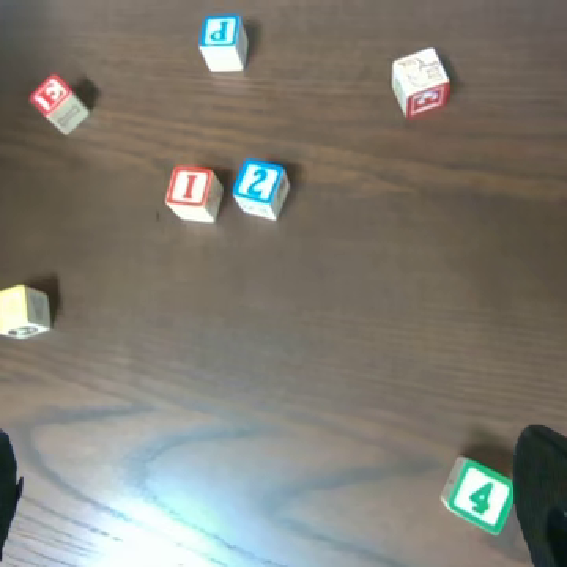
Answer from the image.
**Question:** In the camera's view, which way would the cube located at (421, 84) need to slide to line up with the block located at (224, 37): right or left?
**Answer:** left

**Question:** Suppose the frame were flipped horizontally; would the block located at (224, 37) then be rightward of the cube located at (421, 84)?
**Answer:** yes

